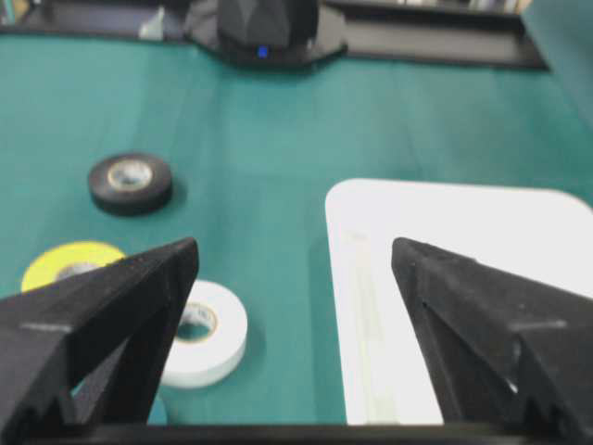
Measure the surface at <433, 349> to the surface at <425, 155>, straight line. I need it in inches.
19.7 in
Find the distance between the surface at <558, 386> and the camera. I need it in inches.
3.0 in
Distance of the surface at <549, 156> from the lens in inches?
24.7 in
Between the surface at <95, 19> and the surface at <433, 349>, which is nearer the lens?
The surface at <433, 349>
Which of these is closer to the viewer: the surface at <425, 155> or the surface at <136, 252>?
The surface at <136, 252>
